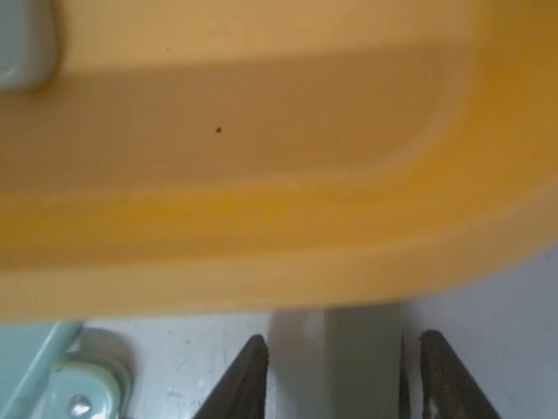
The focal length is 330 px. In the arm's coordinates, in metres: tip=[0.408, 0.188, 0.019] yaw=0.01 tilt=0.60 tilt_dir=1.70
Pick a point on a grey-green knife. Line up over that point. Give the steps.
Grey-green knife: pixel (360, 373)
Spot straight below the gripper: (327, 348)
Offset right in the picture: about 0.009 m
Offset up in the picture: about -0.006 m
Picture right, in the arm's axes = (cos(yaw), sin(yaw)) = (cos(0.01), sin(0.01)) = (1.000, 0.010)
Picture up, in the arm's axes = (-sin(yaw), cos(yaw)) = (-0.010, 1.000)
Move = offset right * picture right + offset up * picture up = 0.009 * (1.000, 0.010) + (-0.006) * (-0.010, 1.000) = (0.009, -0.006) m
Target = tip + move = (0.408, 0.188) + (0.009, -0.006) = (0.417, 0.182) m
Length of the move = sqrt(0.009^2 + (-0.006)^2) = 0.011 m
Lined up before the move (within 0.02 m)? 0.011 < 0.02, so yes
